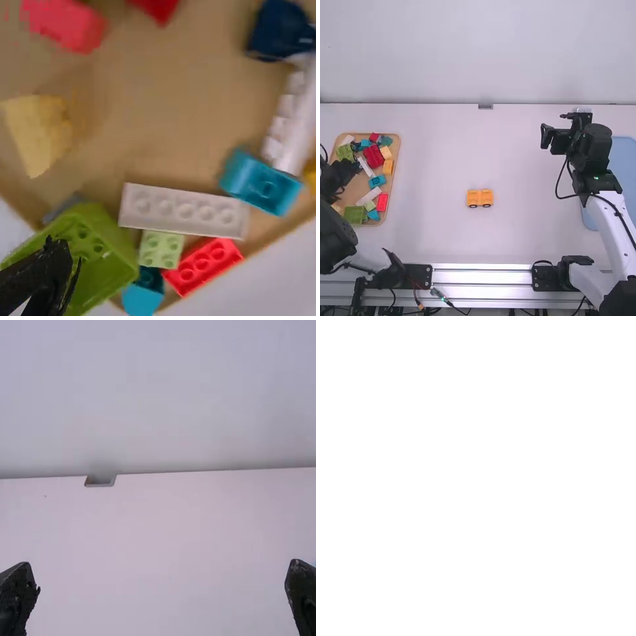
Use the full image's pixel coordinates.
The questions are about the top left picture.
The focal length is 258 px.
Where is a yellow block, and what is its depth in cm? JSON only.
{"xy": [38, 132], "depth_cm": 14.8}
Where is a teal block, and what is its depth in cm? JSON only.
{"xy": [260, 181], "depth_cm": 19.3}
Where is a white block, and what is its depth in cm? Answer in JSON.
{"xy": [182, 210], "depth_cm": 19.6}
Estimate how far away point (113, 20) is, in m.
0.167
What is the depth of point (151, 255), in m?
0.198
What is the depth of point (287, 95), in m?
0.186
